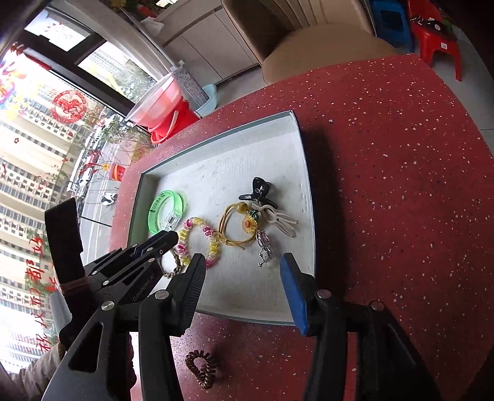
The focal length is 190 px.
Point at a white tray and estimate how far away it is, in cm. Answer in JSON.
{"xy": [210, 174], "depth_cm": 26.6}
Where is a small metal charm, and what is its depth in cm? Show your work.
Location: (261, 237)
Edges: (264, 231), (267, 262)
Size in the image = sqrt((267 - 264)^2 + (262 - 231)^2) = 31 px
True size: about 3.2 cm
Distance = focal length * true size / size in the image = 190 * 3.2 / 31 = 19.6 cm
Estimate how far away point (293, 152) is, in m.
0.207
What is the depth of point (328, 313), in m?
0.066
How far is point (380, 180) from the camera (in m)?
0.149
